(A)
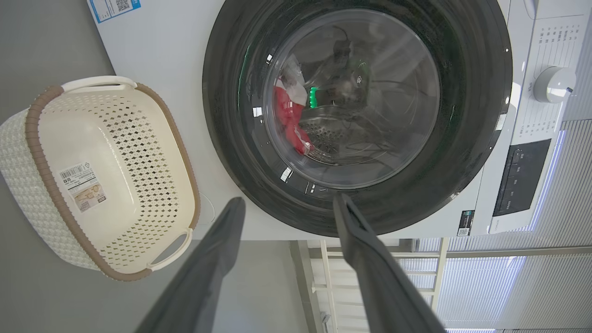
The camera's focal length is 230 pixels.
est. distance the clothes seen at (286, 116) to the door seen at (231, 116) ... 120 millimeters
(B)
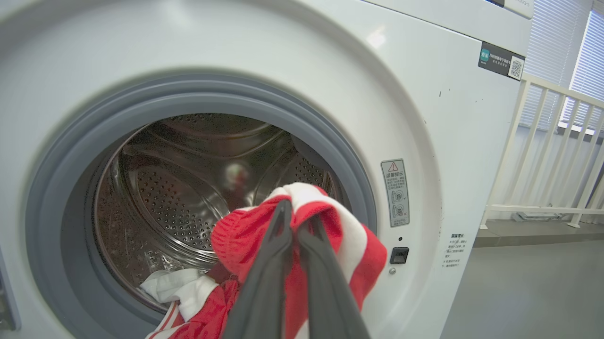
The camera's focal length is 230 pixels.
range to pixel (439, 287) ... 274 millimeters
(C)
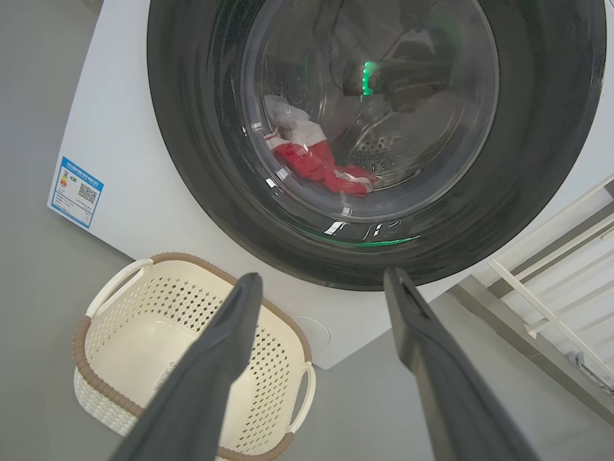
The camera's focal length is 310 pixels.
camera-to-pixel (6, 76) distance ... 649 millimeters
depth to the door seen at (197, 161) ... 396 millimeters
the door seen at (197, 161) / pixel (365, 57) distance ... 245 millimeters
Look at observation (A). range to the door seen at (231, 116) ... 391 millimeters
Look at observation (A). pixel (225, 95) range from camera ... 378 millimeters
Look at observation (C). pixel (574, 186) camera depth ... 365 millimeters
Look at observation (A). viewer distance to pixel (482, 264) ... 1636 millimeters
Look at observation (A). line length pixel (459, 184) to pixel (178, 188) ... 524 millimeters
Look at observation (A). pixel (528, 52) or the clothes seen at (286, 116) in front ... pixel (528, 52)
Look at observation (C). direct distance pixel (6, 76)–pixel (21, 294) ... 515 millimeters
